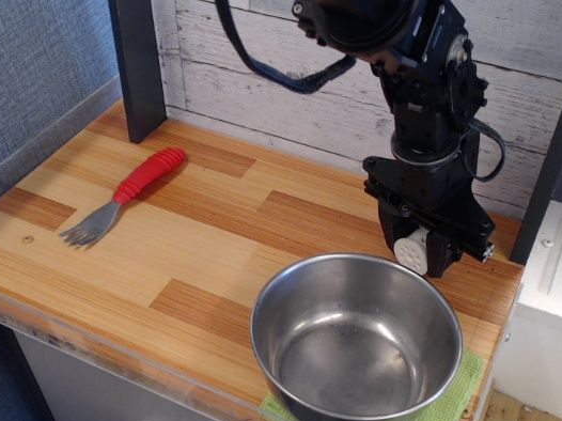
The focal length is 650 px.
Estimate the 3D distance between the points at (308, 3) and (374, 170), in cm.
19.0
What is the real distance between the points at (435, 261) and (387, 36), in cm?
20.3
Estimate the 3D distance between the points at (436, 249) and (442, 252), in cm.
0.5
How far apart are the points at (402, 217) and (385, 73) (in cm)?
12.5
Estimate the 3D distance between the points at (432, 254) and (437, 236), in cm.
2.1
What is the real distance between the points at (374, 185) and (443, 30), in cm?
16.0
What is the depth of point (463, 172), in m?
0.407
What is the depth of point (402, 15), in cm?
25.5
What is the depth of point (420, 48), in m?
0.301
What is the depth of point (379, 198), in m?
0.440
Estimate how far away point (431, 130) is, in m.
0.358
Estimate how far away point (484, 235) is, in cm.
38.9
